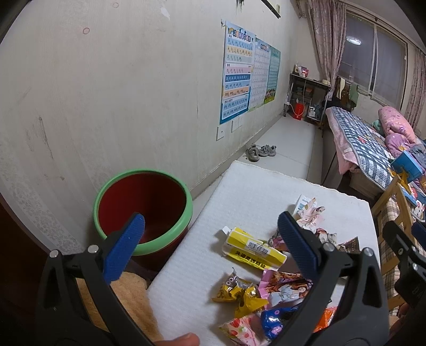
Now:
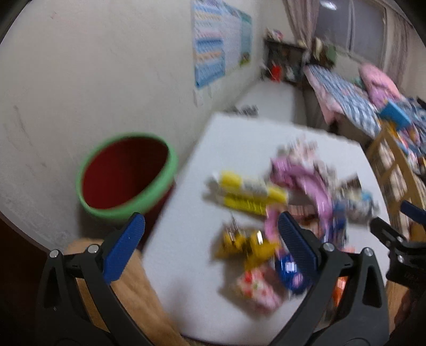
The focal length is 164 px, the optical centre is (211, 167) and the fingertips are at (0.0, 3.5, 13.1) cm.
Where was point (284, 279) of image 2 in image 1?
[266, 326]
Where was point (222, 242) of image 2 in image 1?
[220, 288]
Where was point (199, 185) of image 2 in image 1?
[209, 235]
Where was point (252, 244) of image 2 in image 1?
[245, 295]
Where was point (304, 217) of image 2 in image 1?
[296, 280]
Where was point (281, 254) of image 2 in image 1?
[267, 308]
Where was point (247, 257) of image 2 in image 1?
[239, 305]
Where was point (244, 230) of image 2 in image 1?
[241, 281]
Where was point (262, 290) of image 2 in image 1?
[245, 333]
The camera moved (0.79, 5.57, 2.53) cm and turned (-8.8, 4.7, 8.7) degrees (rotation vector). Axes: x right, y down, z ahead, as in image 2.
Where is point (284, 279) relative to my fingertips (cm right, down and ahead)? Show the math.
Same point in image 1: (266, 326)
Lens distortion: too large to triangulate
Depth by eye: about 15.4 cm
Right of the camera: about 9.1 cm
Down from the camera: about 14.0 cm
From the fingertips = (right, down, depth) - fingertips = (9.1, 14.0, 15.4) - (0.0, 3.5, 13.1) = (9.1, 10.5, 2.3) cm
Between the fingers? no
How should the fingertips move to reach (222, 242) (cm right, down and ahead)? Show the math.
Same point in image 1: (220, 288)
Lens distortion: too large to triangulate
Depth by eye: about 21.4 cm
Right of the camera: about 1.4 cm
Down from the camera: about 10.6 cm
From the fingertips = (right, down, depth) - fingertips = (1.4, 10.6, 21.4) - (0.0, 3.5, 13.1) = (1.4, 7.1, 8.3) cm
Between the fingers? no
